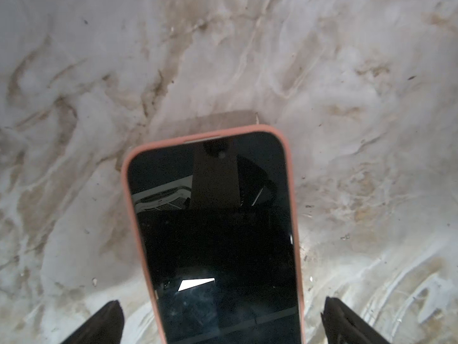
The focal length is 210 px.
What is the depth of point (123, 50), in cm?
9.3
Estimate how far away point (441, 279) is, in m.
0.12
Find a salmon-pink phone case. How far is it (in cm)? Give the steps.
Pixel: (125, 163)
Endpoints: (141, 264), (299, 246)
Span in the image = sqrt((299 - 141)^2 + (264 - 246)^2) = 159 px
Physical span ≈ 8.2 cm
Depth = focal length * physical span / span in the image = 210 * 8.2 / 159 = 10.8 cm
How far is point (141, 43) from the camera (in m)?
0.09
